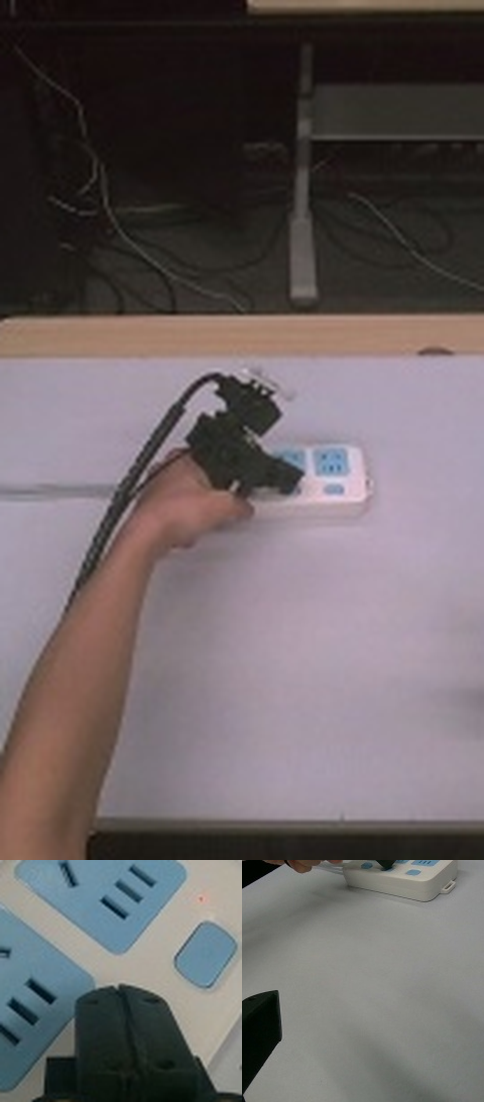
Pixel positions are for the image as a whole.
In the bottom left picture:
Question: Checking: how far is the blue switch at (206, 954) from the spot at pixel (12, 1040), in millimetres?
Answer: They're about 54 mm apart.

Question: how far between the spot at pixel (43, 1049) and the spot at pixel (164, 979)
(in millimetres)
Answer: Roughly 35 mm.

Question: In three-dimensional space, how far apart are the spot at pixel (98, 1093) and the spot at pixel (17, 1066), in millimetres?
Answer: Around 34 mm.

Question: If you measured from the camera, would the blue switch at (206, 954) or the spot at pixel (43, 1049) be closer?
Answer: It's the spot at pixel (43, 1049).

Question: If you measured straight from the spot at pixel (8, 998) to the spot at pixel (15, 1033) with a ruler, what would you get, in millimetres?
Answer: Around 8 mm, point to point.

